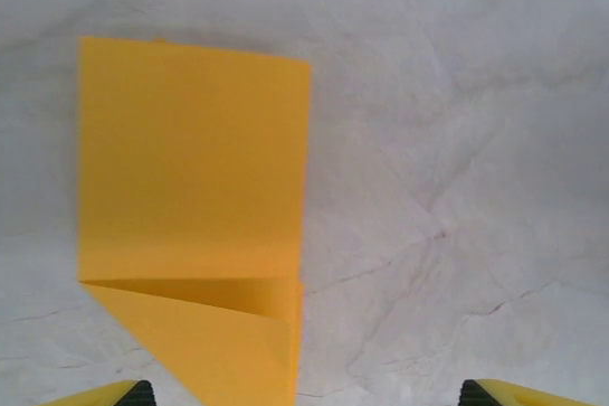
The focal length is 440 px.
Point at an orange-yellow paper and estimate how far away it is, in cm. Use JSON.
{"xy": [192, 131], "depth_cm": 19.8}
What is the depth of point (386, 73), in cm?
23.0
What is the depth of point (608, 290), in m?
0.27
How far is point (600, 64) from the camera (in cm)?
27.8
